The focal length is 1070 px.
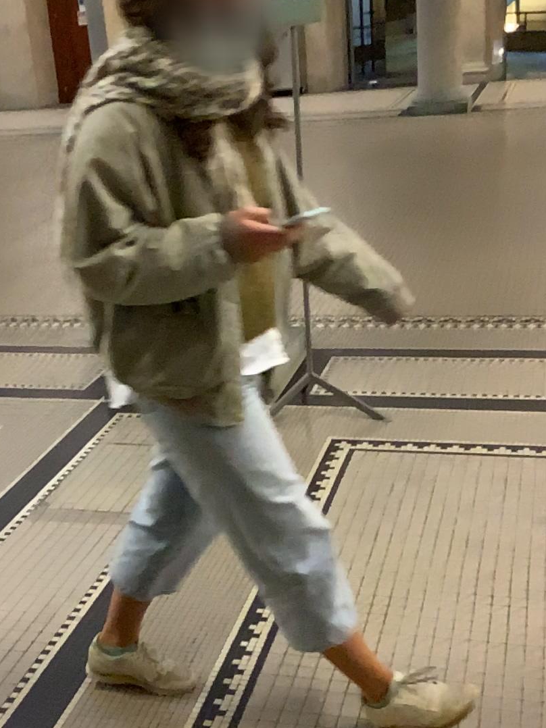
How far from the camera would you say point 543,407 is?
402cm

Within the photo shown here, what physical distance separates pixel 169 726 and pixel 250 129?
4.37 feet

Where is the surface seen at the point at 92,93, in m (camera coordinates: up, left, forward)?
(0.48, 0.32, 1.90)

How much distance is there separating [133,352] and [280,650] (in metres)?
1.02

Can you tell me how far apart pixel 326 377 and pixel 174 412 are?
251cm

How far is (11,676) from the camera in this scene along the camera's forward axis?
2.63m

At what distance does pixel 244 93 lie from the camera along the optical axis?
200cm

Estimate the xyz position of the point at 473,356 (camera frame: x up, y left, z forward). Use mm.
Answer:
(29, -850, 4598)

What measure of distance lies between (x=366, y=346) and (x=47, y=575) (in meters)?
2.14

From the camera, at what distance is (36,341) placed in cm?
495

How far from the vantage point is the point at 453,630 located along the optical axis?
8.87 feet

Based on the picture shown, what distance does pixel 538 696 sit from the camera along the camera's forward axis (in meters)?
2.43

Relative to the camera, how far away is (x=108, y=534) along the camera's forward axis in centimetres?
331

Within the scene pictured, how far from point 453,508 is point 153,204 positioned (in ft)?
5.82

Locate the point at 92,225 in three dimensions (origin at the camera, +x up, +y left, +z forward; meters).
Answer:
(0.25, 0.32, 1.91)

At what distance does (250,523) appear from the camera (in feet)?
7.10

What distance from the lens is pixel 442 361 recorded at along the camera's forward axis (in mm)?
4570
